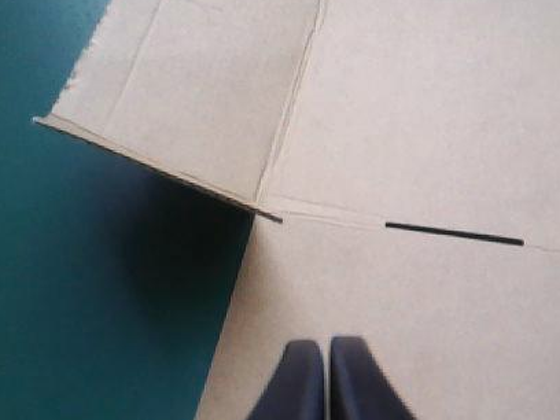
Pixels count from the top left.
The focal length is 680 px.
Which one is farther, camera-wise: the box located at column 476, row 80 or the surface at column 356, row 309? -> box located at column 476, row 80
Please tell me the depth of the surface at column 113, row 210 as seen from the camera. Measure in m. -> 0.32
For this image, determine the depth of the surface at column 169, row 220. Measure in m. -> 0.31
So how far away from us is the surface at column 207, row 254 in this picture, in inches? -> 12
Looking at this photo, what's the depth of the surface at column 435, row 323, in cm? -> 27
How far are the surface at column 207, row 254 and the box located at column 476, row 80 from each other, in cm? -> 15
